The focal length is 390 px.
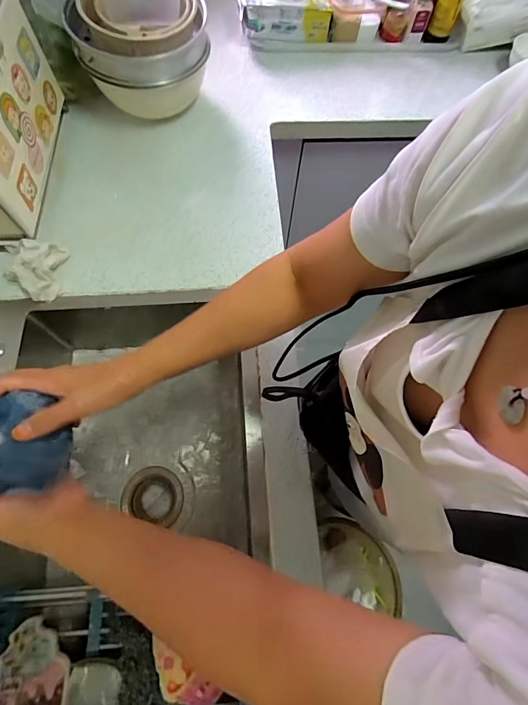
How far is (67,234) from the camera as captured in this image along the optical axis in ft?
2.212

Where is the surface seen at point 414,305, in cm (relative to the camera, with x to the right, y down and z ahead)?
(11.5, -3.8, 29.1)

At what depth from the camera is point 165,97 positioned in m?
0.735

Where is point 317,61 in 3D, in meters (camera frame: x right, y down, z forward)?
(0.136, -0.737, 0.902)

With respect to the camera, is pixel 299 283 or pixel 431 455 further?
pixel 299 283

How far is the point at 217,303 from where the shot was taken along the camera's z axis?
1.370 ft

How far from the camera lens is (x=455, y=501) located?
247mm

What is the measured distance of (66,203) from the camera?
71.0 cm

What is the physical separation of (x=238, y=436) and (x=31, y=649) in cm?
41.0

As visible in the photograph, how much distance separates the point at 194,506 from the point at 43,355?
1.300 feet

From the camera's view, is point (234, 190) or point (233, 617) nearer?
point (233, 617)

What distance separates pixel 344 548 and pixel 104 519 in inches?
33.70

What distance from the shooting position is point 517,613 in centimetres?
19.2

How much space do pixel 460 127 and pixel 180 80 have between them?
693mm

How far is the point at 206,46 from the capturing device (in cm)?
70.7

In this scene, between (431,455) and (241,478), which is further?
(241,478)

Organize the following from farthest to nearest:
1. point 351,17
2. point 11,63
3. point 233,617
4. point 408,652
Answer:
point 351,17 → point 11,63 → point 233,617 → point 408,652

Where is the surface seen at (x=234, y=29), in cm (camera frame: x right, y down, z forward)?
(-7.8, -85.3, 93.7)

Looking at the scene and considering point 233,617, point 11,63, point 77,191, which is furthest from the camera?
point 77,191

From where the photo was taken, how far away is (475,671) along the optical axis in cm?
19.8

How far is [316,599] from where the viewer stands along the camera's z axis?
30.8cm

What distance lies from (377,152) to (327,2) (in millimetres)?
354

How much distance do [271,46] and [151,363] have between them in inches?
35.74
